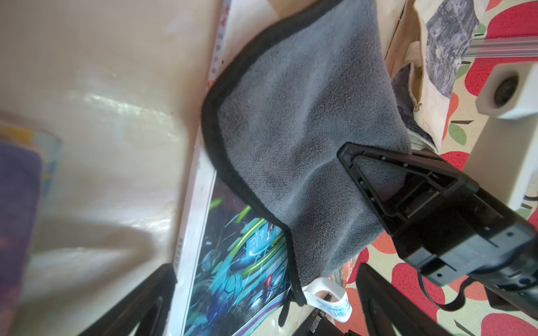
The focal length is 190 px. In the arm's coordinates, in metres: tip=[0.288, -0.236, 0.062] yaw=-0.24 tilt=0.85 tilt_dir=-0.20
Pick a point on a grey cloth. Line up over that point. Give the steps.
Grey cloth: pixel (301, 96)
Spot straight below the gripper: (211, 225)
Error right in the picture ≈ 0.060 m
Error up in the picture ≈ 0.072 m
Picture right, in the arm's axes = (cos(yaw), sin(yaw)) = (cos(-0.24), sin(-0.24)) = (0.971, -0.238)
Picture up, in the arm's axes = (-sin(yaw), cos(yaw)) = (0.238, 0.971)
Move = error right × picture right + error up × picture up = 0.060 × (0.971, -0.238) + 0.072 × (0.238, 0.971) = (0.075, 0.056) m
Goal = tip + move = (0.288, -0.236) + (0.075, 0.056) = (0.363, -0.180) m
Length of the move = √(0.075² + 0.056²) = 0.094 m
Lined up to begin with (within 0.02 m)? 0.094 ≥ 0.02, so no
